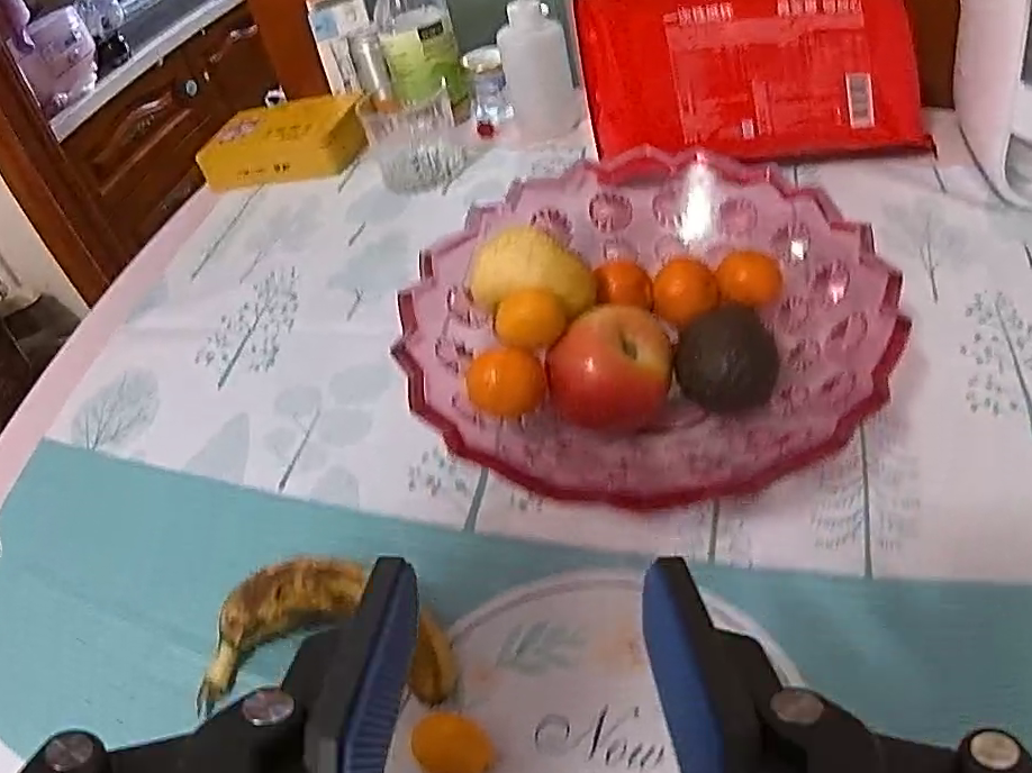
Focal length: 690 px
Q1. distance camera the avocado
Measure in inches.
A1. 13.3 in.

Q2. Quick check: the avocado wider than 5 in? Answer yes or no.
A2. No.

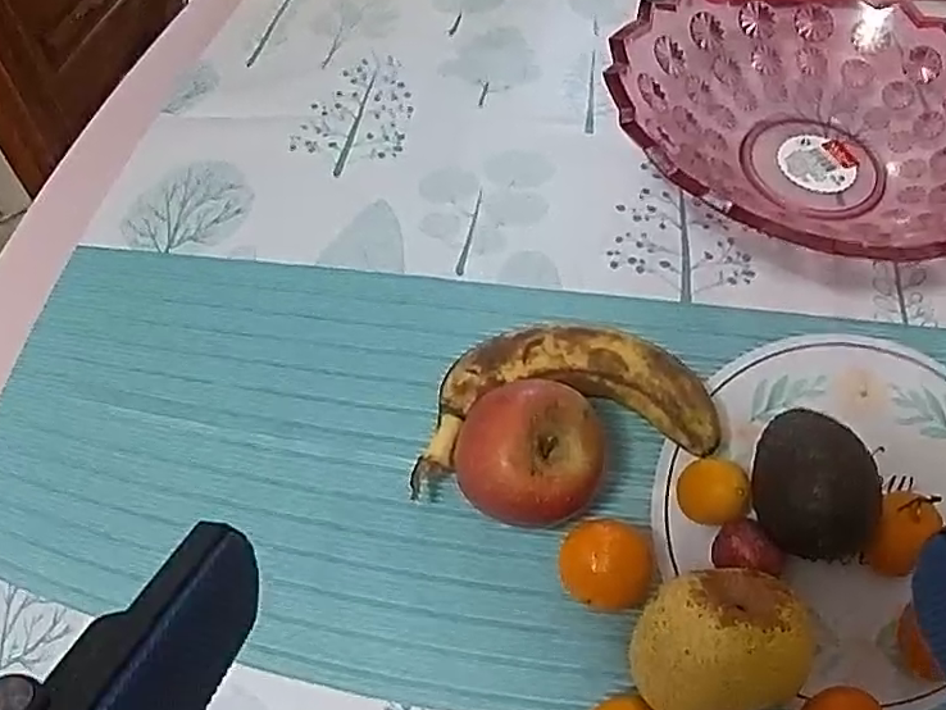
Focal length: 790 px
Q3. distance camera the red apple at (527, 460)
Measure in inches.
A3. 12.7 in.

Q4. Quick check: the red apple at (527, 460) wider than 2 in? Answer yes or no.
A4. Yes.

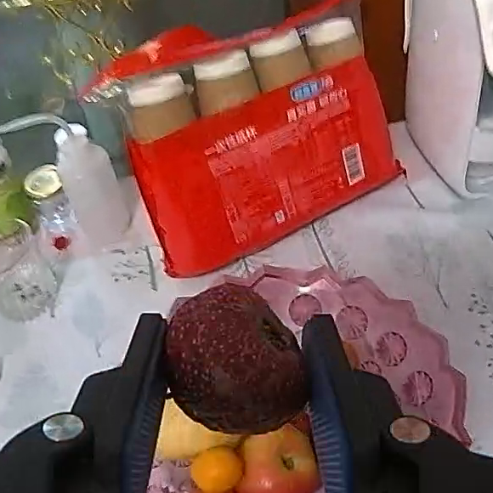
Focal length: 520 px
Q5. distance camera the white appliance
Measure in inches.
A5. 19.3 in.

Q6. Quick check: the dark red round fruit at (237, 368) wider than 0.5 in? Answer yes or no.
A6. Yes.

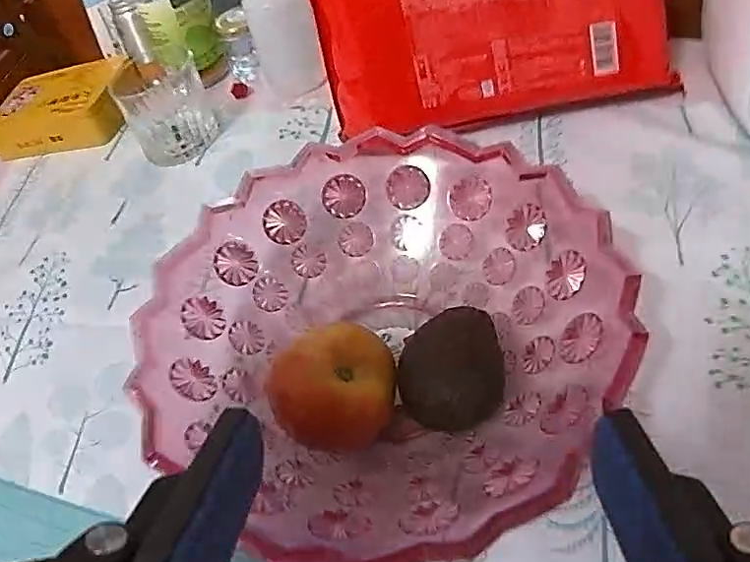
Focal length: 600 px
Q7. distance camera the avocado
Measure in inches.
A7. 11.7 in.

